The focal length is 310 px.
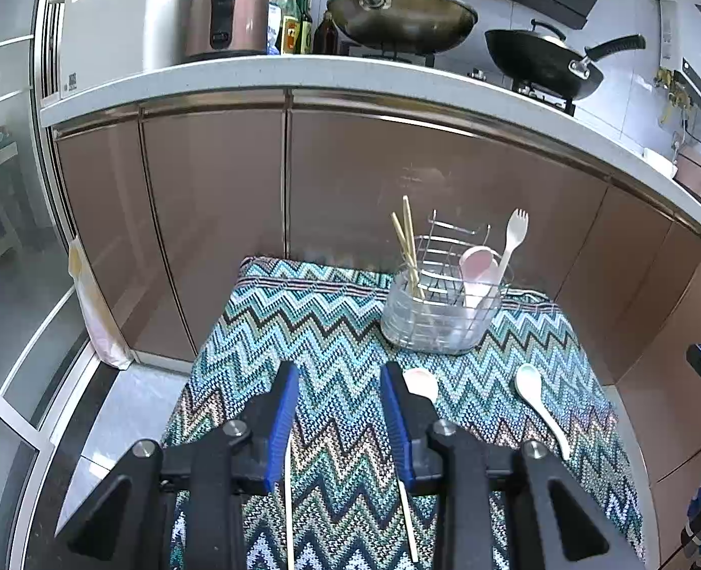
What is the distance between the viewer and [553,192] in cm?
42.5

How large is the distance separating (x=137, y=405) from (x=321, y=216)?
30.87 inches

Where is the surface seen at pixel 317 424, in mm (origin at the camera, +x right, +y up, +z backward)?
(-35, -150, -307)

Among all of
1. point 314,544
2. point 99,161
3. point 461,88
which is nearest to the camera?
point 314,544

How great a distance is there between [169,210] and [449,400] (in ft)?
1.772

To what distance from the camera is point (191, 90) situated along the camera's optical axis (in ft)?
1.130

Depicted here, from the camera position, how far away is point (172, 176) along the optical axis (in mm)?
437

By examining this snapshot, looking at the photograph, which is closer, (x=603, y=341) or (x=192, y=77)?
(x=192, y=77)

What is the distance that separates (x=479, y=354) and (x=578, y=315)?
1.365 feet

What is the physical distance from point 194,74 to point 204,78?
0.059ft

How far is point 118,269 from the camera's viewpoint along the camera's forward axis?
56.3 centimetres

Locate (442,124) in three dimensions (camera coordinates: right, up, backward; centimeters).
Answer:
(12.9, 22.3, -37.8)

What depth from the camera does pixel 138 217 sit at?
48.2 cm

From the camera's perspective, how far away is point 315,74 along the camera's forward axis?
1.106 ft

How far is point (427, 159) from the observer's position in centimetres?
41.4

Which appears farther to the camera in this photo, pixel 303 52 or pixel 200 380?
pixel 303 52

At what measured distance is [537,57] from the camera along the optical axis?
435 millimetres

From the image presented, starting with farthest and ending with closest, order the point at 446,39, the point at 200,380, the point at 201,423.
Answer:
the point at 446,39 → the point at 200,380 → the point at 201,423

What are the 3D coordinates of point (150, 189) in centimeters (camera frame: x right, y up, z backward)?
(-35.5, 17.1, -44.8)

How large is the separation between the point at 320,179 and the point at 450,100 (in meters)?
0.222

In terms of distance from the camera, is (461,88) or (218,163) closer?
(461,88)

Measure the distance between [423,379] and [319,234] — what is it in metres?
0.285

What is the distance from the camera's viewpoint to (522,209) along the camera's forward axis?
1.483 ft
